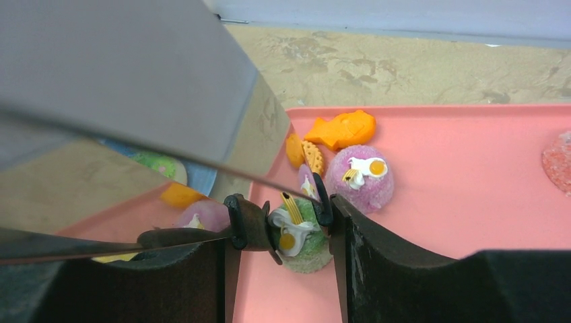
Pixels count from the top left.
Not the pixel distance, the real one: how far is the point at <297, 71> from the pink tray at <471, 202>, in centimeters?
Best guess: 20.9 cm.
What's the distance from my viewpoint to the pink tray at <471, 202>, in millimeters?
Estimated at 224 mm.
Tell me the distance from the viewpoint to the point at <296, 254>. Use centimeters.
It's roughly 13.1 cm from the lens.
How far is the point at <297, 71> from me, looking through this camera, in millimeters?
I'd estimate 320 mm.
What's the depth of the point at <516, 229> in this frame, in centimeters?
Looks like 21.0 cm.
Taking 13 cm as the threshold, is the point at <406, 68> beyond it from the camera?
Yep.
